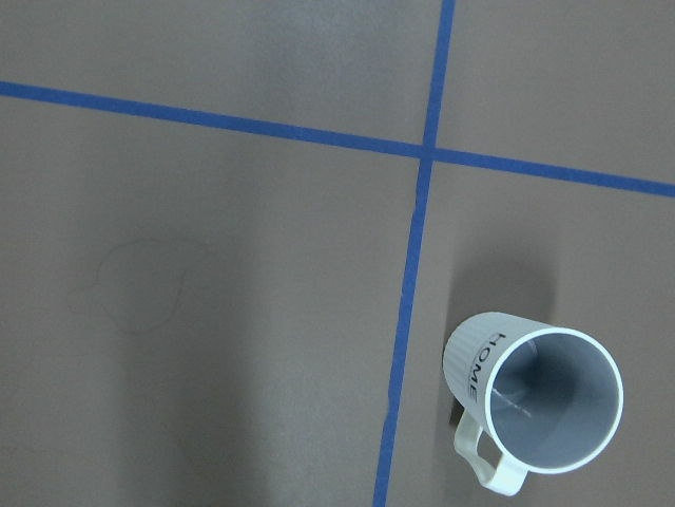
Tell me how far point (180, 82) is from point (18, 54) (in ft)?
0.378

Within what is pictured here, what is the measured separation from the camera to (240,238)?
360 millimetres

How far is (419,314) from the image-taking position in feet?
1.217

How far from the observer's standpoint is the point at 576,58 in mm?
376

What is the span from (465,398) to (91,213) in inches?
11.46

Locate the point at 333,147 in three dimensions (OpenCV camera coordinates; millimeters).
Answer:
(-4, -78, 364)

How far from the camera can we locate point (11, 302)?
34.8cm

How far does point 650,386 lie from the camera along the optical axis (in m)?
0.386

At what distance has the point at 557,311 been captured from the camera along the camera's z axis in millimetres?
379

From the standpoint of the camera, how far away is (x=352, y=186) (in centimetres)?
36.5

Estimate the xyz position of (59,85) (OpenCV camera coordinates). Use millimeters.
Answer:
(-200, -119, 348)

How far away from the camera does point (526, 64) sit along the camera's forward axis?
37.3cm

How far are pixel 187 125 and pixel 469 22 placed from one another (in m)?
0.225

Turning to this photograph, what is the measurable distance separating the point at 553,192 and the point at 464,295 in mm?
105

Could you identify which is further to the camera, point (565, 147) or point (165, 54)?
point (565, 147)

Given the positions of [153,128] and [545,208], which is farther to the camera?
[545,208]

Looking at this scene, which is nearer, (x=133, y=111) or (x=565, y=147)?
(x=133, y=111)

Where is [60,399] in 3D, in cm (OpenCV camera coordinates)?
(-20.1, 10.7, 35.2)

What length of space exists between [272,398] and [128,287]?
13.3cm

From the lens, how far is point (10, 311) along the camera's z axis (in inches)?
13.69

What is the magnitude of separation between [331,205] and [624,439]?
297 mm
